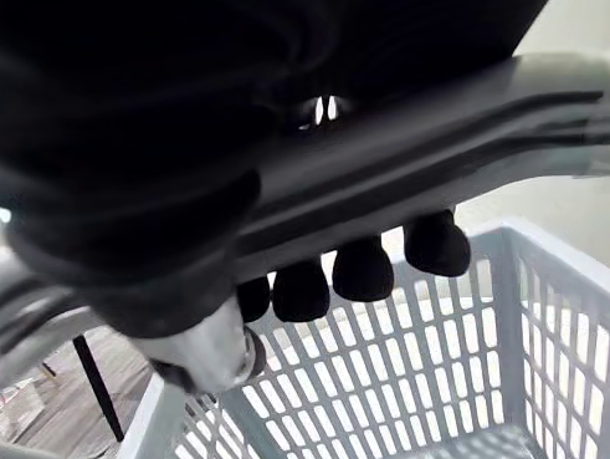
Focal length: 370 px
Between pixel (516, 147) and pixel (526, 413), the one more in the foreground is pixel (516, 147).
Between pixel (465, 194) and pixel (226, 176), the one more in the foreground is pixel (226, 176).
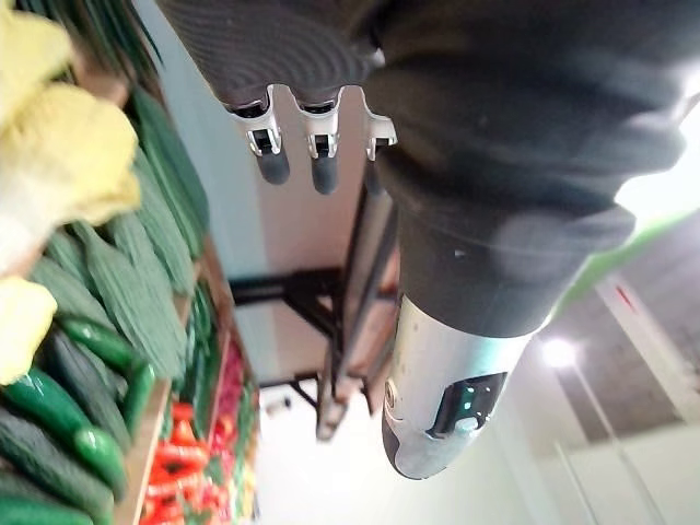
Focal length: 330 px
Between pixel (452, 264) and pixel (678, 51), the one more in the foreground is pixel (678, 51).
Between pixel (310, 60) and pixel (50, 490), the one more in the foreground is pixel (310, 60).
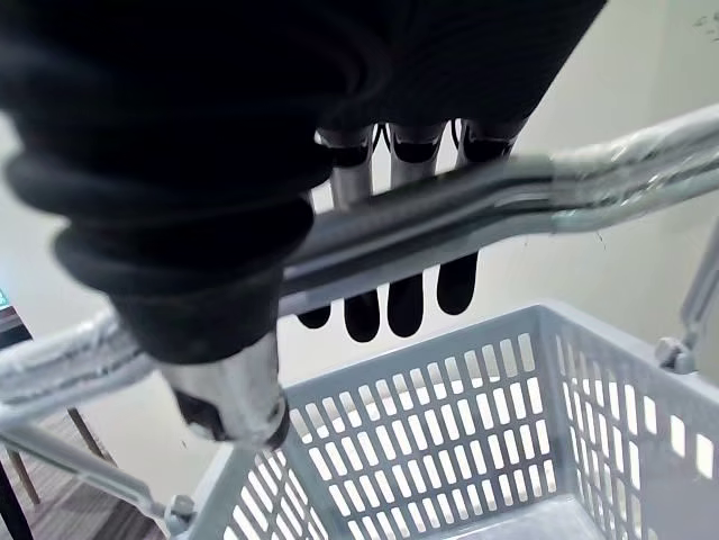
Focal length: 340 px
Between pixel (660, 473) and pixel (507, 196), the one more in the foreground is pixel (507, 196).
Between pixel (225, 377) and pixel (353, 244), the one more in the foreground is pixel (225, 377).
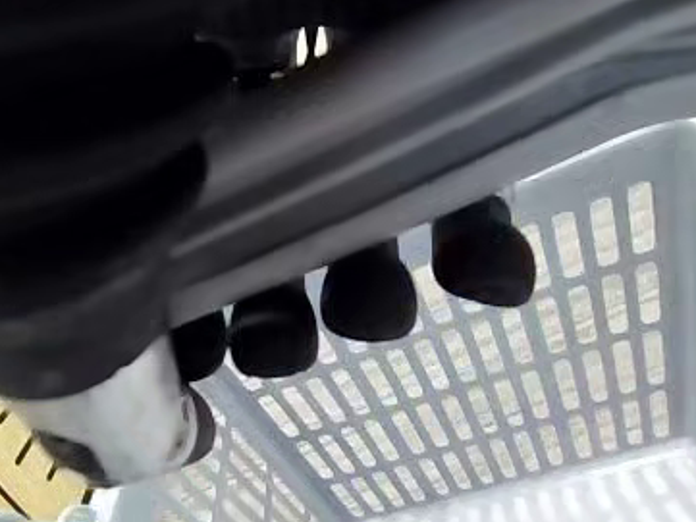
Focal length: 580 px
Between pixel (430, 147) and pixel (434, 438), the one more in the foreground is pixel (430, 147).
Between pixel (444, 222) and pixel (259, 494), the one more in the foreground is pixel (444, 222).
